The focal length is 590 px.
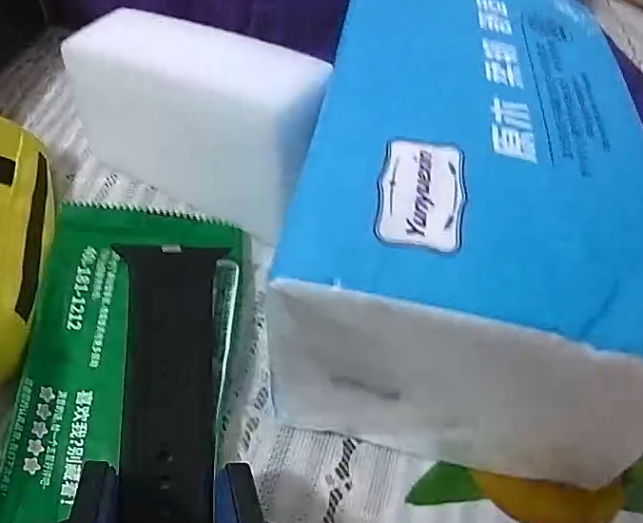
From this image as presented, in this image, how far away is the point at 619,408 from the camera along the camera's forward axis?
0.101 m

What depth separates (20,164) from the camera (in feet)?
0.539

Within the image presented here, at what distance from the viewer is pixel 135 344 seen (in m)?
0.135

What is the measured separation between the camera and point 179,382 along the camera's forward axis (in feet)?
0.428

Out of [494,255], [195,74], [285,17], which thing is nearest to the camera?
[494,255]

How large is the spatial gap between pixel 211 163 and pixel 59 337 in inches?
2.57

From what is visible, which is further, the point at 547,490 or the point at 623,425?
the point at 547,490

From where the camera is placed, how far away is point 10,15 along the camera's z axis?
0.229m

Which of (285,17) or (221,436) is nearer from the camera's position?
(221,436)

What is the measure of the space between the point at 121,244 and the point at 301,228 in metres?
0.075

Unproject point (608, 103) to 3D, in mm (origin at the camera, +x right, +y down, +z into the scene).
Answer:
(76, -42, 136)

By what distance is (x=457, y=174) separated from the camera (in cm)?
11.2

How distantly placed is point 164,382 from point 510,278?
8.0cm

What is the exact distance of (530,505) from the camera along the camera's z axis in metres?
0.128

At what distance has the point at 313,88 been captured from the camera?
0.477 feet

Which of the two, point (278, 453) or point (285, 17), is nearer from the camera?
point (278, 453)

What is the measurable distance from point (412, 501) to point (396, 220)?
2.58 inches

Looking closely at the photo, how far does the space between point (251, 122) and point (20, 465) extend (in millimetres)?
103

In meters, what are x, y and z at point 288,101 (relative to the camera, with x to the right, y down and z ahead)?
(-0.007, -0.040, 0.142)

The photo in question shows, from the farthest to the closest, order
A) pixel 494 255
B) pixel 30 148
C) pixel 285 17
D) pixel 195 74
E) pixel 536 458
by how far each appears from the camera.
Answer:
pixel 285 17, pixel 30 148, pixel 195 74, pixel 536 458, pixel 494 255

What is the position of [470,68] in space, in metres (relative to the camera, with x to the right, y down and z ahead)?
(0.039, -0.047, 0.137)

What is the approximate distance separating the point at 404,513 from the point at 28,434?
0.302 ft

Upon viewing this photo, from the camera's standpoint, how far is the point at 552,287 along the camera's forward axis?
0.320 ft
